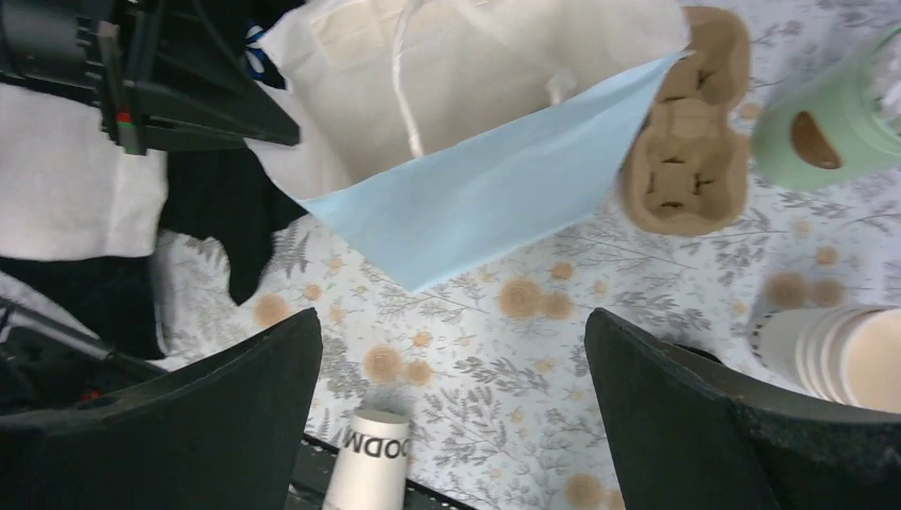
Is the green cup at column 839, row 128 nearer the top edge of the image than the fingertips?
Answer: Yes.
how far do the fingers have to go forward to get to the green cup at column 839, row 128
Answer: 23.8 cm.
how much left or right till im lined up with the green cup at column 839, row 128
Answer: Right 31.3 cm.
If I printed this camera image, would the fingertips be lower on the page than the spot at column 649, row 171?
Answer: Yes.
